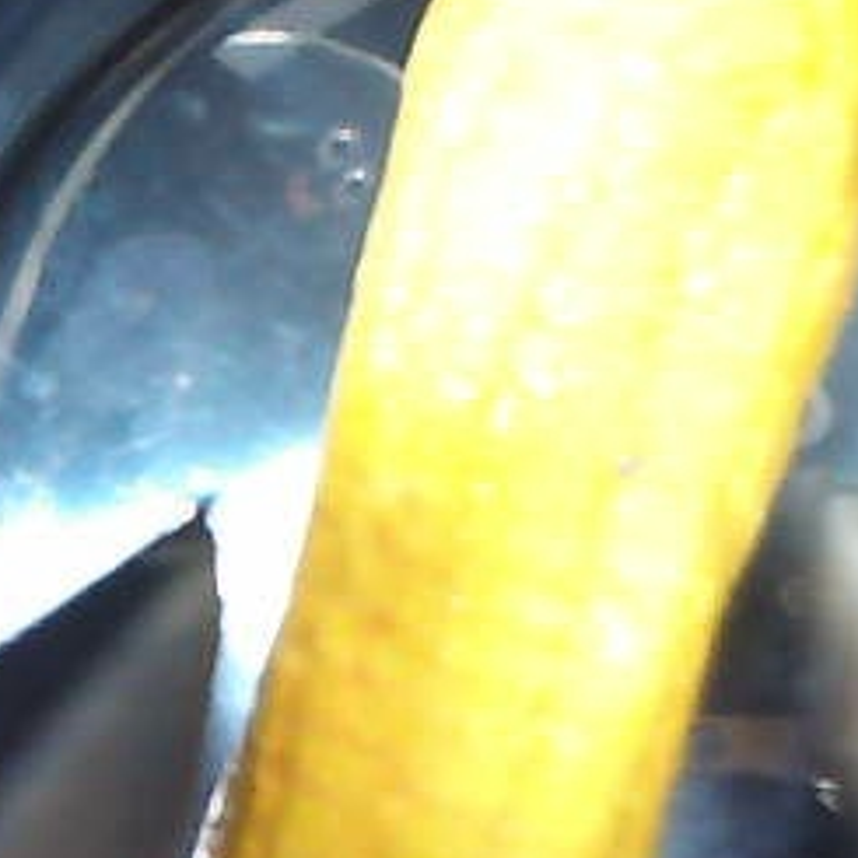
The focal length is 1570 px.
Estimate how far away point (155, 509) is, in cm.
15.9
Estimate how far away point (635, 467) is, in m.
0.103
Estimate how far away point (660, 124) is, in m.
0.103
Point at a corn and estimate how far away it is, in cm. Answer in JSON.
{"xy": [667, 54], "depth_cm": 10.4}
